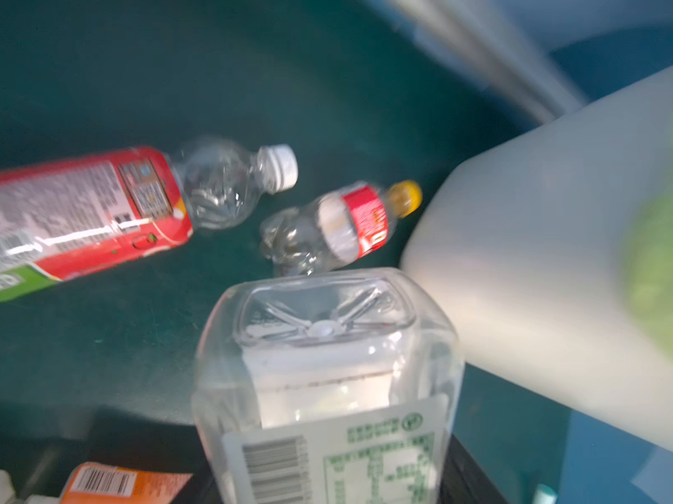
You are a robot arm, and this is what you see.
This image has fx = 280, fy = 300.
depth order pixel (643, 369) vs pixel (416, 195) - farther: Pixel (416, 195)
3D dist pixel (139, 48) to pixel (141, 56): 0.5 cm
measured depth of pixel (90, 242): 15.7 cm
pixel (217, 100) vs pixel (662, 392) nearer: Pixel (662, 392)
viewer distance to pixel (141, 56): 21.8 cm
